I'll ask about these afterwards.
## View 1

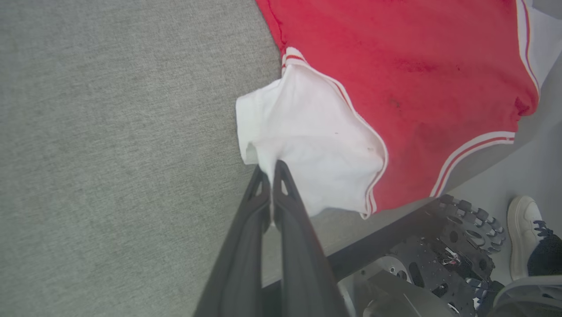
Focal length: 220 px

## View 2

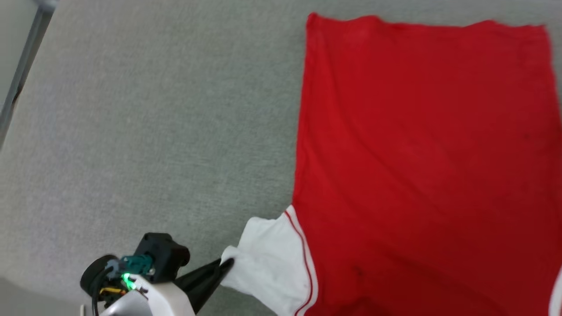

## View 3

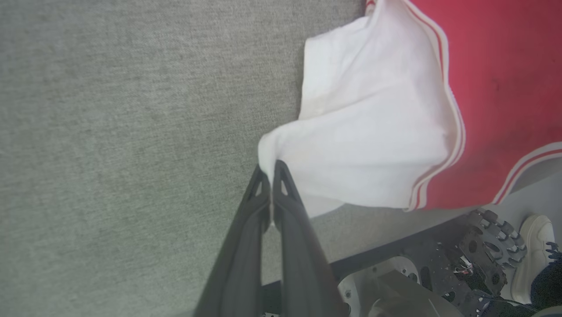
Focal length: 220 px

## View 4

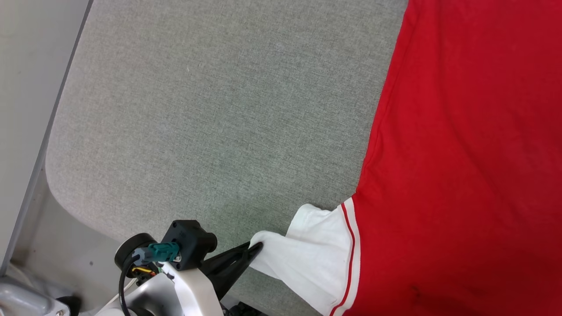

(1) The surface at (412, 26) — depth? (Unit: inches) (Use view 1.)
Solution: 8 in
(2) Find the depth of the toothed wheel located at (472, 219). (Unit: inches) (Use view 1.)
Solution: 18 in
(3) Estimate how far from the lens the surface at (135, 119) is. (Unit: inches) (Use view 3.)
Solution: 4 in
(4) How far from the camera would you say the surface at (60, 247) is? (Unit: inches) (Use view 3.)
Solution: 4 in
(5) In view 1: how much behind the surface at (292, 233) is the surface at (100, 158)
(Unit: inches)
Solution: 3 in
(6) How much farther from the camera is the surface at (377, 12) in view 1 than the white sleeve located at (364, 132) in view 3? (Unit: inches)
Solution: 3 in
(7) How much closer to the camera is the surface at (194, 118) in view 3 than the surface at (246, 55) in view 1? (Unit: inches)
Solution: 2 in
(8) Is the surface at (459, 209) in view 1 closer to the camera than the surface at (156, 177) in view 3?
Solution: No
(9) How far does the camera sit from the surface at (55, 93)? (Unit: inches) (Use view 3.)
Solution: 4 in
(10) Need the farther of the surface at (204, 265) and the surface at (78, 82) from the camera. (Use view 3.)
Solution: The surface at (204, 265)
